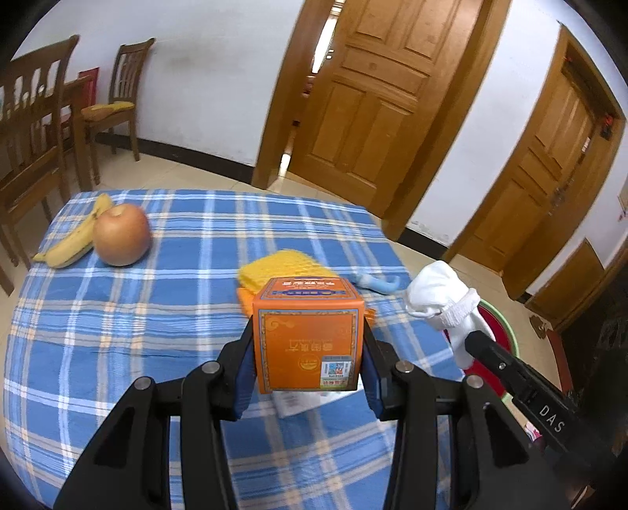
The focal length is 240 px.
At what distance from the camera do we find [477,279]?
1537 millimetres

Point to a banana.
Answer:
[73,243]

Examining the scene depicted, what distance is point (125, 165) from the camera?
125.7 centimetres

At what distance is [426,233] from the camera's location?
1404 mm

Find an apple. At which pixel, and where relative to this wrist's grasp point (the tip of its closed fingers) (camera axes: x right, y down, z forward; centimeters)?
(122,235), offset (-18.9, -5.9, 5.7)

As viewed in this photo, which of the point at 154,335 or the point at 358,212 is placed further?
the point at 358,212

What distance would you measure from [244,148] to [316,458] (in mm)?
1485

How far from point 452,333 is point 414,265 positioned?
133.2cm

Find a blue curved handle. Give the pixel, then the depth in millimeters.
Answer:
[379, 283], 305 millimeters

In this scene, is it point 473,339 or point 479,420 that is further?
point 473,339

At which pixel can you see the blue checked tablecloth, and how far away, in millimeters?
(157,314), 197 millimeters

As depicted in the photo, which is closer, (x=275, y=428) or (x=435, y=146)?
(x=275, y=428)

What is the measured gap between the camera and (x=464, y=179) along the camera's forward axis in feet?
3.661

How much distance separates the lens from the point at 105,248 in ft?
0.588

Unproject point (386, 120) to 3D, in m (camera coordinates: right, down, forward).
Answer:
(0.459, -0.851, 1.251)

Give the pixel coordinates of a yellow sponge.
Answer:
[283,267]

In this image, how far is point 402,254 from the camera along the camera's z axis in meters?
1.424

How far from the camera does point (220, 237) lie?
0.297 metres

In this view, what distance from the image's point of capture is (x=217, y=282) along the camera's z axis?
249 millimetres

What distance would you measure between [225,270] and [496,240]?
206.7 centimetres

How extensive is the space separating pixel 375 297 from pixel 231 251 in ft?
0.634

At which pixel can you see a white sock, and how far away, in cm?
(444, 310), 15.2 cm

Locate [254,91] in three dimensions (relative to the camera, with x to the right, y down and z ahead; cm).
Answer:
(-30.6, -91.6, 105.9)
